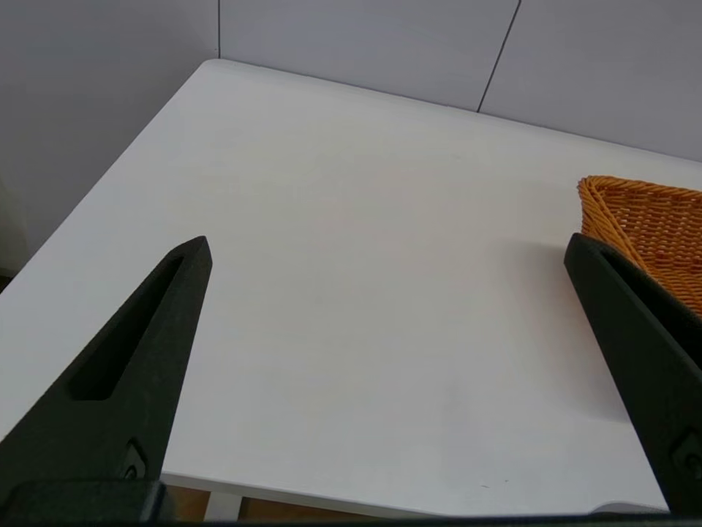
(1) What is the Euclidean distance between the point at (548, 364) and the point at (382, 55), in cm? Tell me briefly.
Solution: ~50.8 cm
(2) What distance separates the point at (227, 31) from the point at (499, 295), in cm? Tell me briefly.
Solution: It comes to 55.3 cm.
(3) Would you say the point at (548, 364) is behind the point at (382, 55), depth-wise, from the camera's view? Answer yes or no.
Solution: no
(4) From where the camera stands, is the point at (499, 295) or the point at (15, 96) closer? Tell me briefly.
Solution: The point at (499, 295), I think.
